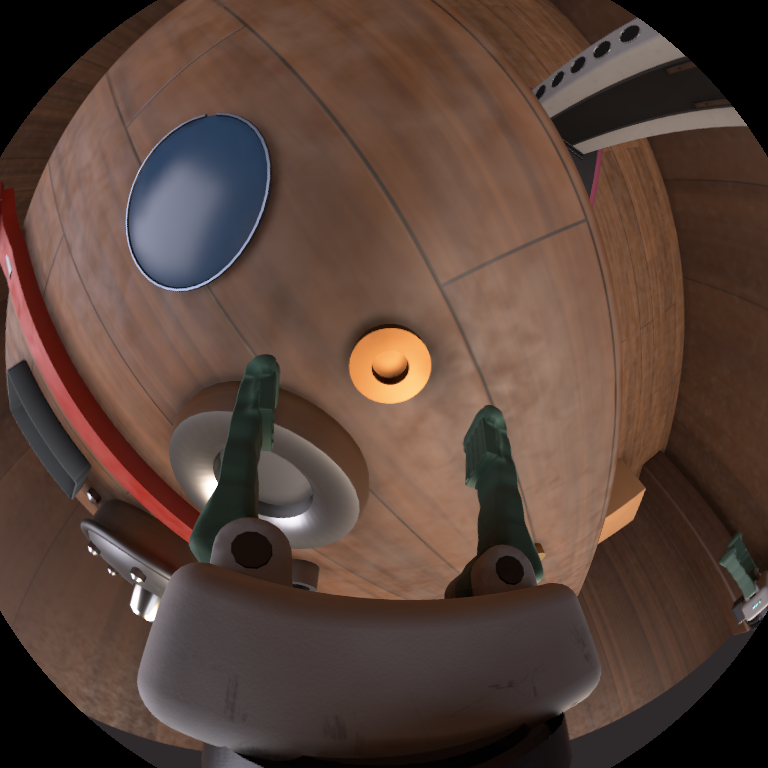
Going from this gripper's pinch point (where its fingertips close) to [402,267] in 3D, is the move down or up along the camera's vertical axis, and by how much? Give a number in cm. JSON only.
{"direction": "up", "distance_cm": 7.5}

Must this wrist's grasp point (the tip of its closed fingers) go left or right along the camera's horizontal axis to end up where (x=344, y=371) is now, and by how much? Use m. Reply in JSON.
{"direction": "left", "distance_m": 0.022}

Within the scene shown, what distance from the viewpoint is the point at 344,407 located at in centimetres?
17.9

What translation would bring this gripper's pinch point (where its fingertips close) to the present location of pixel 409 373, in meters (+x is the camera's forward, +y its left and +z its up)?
(0.023, -0.018, 0.017)

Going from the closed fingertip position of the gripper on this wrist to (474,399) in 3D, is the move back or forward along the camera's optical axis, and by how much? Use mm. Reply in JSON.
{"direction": "forward", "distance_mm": 44}

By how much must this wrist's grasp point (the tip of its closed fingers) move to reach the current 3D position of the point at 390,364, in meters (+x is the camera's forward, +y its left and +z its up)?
(0.030, -0.007, 0.022)

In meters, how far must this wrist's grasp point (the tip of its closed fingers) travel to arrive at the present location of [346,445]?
0.06

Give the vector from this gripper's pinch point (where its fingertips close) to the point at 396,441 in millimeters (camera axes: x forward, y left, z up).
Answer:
(58, -12, -32)

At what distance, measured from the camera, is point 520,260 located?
0.14 metres

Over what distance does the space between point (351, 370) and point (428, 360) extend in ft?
0.15

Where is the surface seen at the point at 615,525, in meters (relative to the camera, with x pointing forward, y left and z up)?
(1.168, -1.583, -0.967)

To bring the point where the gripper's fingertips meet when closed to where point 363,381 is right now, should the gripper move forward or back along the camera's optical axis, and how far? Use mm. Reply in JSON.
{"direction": "forward", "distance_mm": 24}

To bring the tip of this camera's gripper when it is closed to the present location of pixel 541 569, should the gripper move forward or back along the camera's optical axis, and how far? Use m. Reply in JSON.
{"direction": "back", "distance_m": 0.079}

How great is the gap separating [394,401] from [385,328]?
0.05m

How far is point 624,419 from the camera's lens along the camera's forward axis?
113.5 centimetres

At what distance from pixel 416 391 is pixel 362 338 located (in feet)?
0.15

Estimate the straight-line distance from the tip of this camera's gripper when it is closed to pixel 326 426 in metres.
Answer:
0.05

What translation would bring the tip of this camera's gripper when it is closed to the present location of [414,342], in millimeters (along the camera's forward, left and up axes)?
(14, -20, 34)

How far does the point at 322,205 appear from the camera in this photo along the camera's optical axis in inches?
4.77

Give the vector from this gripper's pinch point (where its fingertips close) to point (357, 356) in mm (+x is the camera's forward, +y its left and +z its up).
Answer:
(17, 13, 26)
